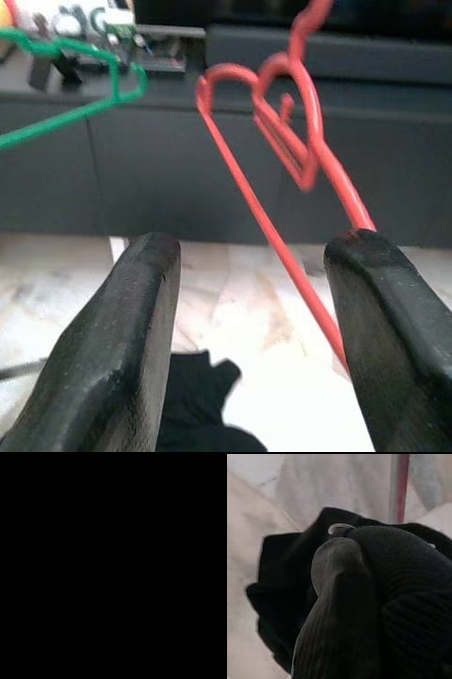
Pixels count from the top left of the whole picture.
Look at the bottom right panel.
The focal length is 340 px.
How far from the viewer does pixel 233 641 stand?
0.65 metres

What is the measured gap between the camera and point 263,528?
27.32 inches

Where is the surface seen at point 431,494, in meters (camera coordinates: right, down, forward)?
(0.201, -0.160, 0.761)

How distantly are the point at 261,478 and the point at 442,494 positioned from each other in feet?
1.29

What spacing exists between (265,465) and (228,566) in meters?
0.23

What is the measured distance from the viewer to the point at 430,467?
30.41 inches

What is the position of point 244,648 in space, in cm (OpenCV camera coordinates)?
(-18.2, 15.6, 64.7)

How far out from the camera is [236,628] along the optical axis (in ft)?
2.14

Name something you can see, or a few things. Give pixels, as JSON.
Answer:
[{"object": "black cloth", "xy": [304, 590]}]

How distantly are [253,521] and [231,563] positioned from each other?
9.7 cm

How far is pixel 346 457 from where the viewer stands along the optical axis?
74.3 centimetres

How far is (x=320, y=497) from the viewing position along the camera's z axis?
0.72m

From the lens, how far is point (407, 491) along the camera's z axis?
0.75 metres

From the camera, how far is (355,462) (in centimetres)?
74.3
